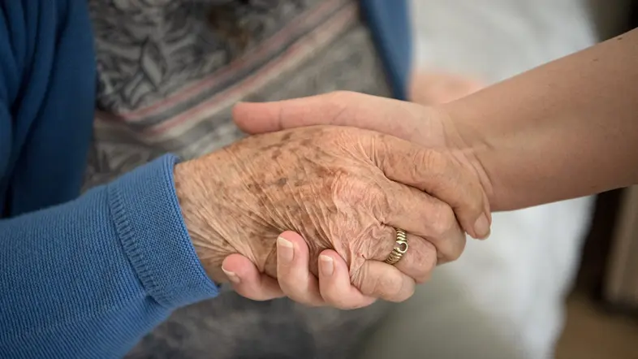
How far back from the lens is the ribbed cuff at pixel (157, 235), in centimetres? Roughly 55.8 centimetres.
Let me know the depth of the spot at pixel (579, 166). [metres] Roughly 0.585 metres from the viewpoint.
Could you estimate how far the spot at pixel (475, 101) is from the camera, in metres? I'd estimate 0.627 metres.
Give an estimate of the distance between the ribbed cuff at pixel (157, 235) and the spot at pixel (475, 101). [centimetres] Somewhere around 21.3 centimetres.
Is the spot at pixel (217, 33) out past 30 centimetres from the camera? Yes
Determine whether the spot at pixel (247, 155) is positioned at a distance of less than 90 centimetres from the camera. Yes
